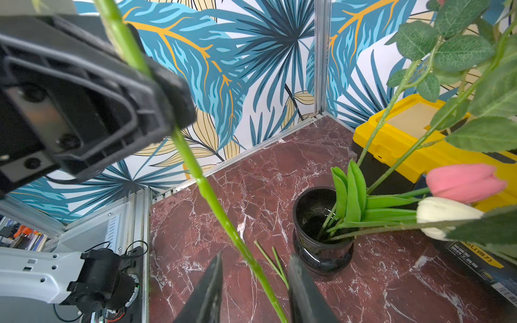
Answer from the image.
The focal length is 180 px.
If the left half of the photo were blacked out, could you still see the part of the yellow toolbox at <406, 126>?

Yes.

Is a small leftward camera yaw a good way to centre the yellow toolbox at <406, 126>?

No.

